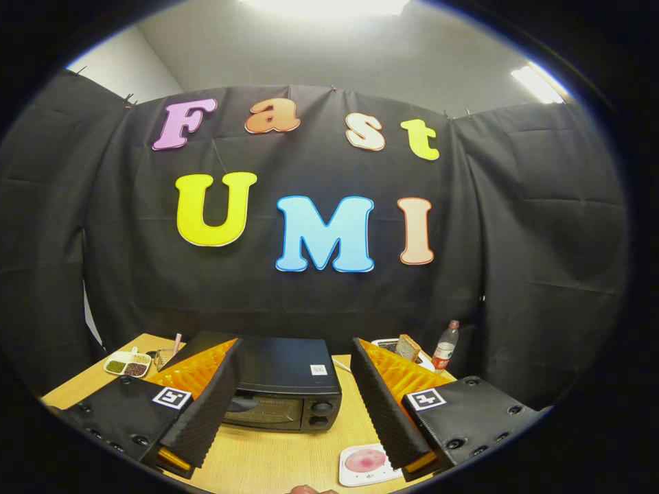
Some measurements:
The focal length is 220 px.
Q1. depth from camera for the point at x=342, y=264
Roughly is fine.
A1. I'd say 765 millimeters.

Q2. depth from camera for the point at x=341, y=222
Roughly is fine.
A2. I'd say 766 millimeters.

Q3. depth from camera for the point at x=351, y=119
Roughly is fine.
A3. I'd say 787 millimeters.

